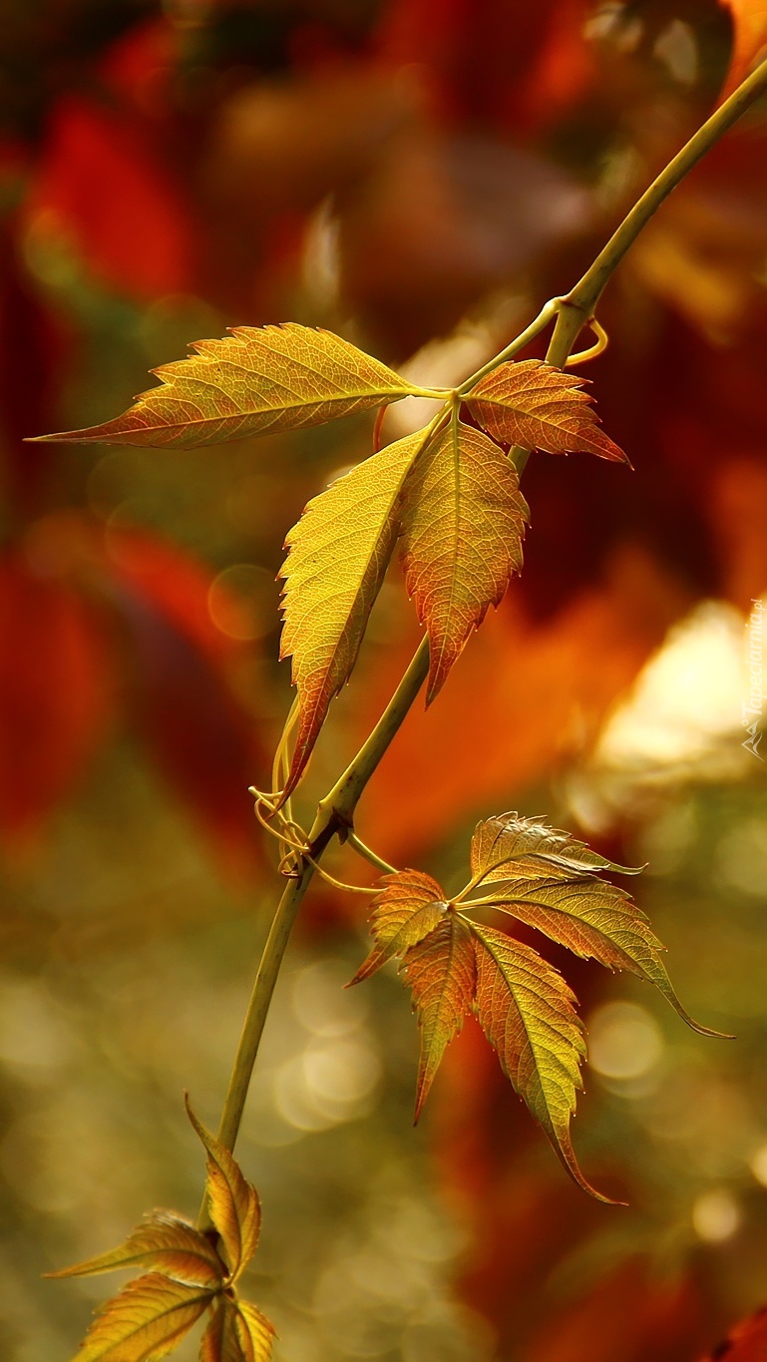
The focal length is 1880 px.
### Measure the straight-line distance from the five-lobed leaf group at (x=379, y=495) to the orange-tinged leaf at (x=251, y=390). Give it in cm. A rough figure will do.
2 cm.

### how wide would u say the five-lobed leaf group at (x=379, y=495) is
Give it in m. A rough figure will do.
0.06 m.

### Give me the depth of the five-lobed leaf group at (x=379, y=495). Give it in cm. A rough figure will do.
25 cm.

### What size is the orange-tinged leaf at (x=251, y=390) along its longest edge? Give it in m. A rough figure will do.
0.05 m.

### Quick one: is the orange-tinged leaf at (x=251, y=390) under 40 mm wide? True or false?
True.

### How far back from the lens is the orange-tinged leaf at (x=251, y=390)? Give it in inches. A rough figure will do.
10 in.

